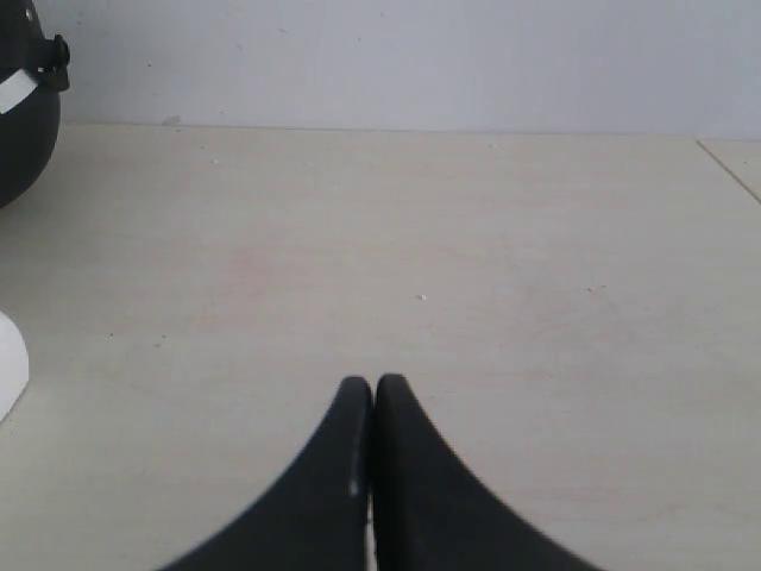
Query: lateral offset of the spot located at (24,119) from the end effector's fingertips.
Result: 243 millimeters left
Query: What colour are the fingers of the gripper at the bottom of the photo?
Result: Black
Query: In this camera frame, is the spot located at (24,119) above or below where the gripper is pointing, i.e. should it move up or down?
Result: up
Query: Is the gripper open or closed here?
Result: It looks closed
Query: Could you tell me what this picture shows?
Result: A dark two-fingered gripper reaches over a mostly bare, pale wooden surface, with a rounded black object and part of a white object at the left edge and a plain light wall behind.
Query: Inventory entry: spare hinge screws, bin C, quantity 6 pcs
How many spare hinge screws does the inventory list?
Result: 6 pcs
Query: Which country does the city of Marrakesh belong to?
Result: Marrakesh is in Morocco.
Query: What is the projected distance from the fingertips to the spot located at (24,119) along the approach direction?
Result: 322 millimeters
